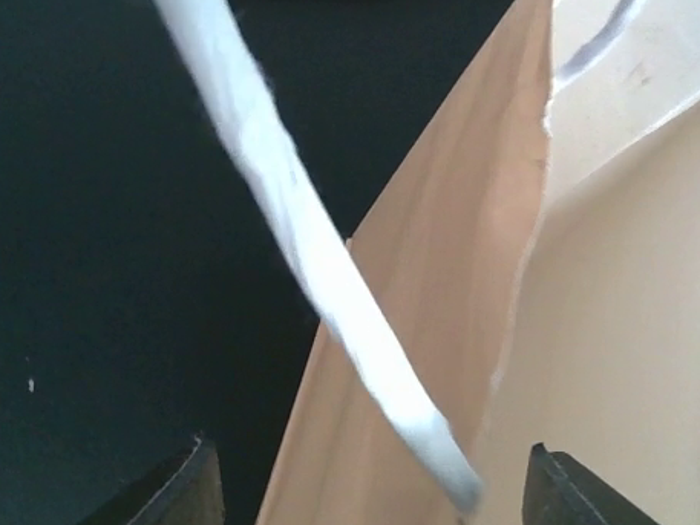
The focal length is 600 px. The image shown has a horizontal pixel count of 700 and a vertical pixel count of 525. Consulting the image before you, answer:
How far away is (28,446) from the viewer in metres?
0.303

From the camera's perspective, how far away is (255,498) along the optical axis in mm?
319

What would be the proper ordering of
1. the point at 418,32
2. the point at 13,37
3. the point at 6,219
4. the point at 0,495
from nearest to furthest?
the point at 0,495 → the point at 6,219 → the point at 13,37 → the point at 418,32

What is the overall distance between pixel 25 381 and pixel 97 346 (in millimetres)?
38

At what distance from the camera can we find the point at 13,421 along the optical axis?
1.001 feet

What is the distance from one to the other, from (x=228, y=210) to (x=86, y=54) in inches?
5.19

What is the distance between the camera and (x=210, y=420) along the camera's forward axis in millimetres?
326

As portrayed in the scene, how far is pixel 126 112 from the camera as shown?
0.368 m

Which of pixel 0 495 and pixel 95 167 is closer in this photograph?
pixel 0 495

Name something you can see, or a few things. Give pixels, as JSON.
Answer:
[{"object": "bag", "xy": [660, 363]}]

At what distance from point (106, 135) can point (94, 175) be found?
0.088 feet

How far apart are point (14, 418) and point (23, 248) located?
0.091 metres

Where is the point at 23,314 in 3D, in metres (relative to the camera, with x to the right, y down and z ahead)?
(-0.172, 0.028, 0.321)

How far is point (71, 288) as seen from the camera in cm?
33.1

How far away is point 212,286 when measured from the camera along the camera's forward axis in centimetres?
34.8

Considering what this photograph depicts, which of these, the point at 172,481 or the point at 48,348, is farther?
the point at 48,348

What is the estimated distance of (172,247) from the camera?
350mm

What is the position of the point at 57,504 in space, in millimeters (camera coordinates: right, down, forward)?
(-145, 120, 298)
